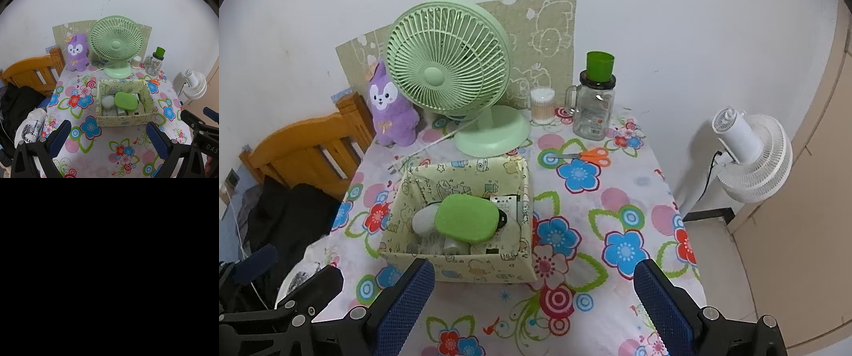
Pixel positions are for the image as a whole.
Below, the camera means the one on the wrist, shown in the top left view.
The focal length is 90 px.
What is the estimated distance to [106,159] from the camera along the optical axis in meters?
0.236

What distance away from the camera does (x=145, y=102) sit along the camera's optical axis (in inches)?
13.12

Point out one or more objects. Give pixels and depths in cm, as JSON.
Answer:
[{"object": "pale yellow patterned box", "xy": [122, 120], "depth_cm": 25.4}, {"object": "green desk fan", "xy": [116, 44], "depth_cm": 29.8}, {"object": "green oval case", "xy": [125, 101], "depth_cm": 32.0}]

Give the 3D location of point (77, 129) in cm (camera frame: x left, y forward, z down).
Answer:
(12.2, 29.9, 15.2)

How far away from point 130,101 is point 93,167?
275 mm

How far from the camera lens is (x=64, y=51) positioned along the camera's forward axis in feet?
1.652

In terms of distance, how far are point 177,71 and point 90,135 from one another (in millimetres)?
894

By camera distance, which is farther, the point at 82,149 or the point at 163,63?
the point at 163,63

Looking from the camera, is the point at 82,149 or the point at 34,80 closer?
the point at 82,149

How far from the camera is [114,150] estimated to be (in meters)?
0.258

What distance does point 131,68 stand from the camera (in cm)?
53.7

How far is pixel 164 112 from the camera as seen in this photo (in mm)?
361

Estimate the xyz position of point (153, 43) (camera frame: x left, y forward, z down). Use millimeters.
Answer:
(-290, 492, -311)

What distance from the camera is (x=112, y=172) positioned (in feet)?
0.672

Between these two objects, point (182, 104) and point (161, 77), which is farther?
point (182, 104)

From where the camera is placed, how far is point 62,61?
1.675ft

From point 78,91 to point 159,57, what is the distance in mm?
472

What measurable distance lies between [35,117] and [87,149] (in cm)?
45.7
